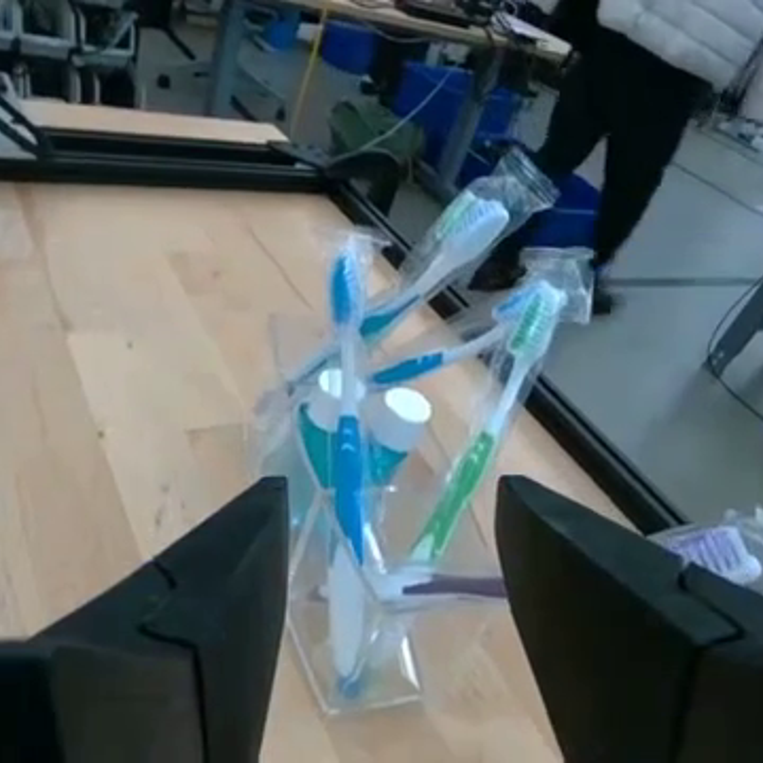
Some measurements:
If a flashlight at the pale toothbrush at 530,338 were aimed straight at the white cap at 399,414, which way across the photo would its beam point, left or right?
Left
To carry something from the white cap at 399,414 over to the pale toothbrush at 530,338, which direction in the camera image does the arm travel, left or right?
Right
